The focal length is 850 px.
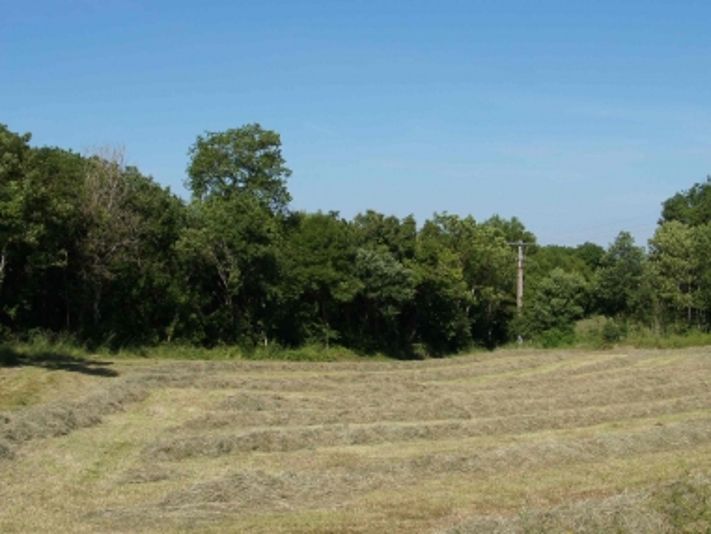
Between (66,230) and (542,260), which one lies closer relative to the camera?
(66,230)

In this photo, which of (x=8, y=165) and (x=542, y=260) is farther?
(x=542, y=260)

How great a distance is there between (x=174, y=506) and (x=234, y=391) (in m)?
13.4

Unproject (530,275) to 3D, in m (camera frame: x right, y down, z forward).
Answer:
(12.81, 0.60, 62.13)

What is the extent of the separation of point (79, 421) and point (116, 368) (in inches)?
406

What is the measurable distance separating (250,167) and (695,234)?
29.5 meters

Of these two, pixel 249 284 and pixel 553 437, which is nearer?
pixel 553 437

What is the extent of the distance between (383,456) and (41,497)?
6.62m

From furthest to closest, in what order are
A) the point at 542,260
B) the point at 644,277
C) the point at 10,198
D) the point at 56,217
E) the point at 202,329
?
1. the point at 542,260
2. the point at 644,277
3. the point at 202,329
4. the point at 56,217
5. the point at 10,198

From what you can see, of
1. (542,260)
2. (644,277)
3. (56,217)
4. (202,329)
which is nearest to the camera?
(56,217)

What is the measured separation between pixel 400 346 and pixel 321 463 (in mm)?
31439

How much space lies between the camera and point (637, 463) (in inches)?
649

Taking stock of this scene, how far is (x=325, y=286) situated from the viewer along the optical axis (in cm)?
4383

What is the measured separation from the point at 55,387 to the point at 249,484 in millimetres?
11820

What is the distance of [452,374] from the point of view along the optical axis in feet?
116

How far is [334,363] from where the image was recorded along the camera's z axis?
39654 mm

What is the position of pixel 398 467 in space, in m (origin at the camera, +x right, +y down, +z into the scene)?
(0.82, 3.81, 16.42)

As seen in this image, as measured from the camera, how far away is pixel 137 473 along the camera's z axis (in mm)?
15933

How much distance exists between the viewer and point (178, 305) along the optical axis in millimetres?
38810

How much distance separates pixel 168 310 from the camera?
3914 centimetres

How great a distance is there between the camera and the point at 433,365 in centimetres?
3971

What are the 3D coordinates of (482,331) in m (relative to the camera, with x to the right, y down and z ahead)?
(8.24, 4.16, 55.41)

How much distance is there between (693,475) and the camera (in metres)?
14.1
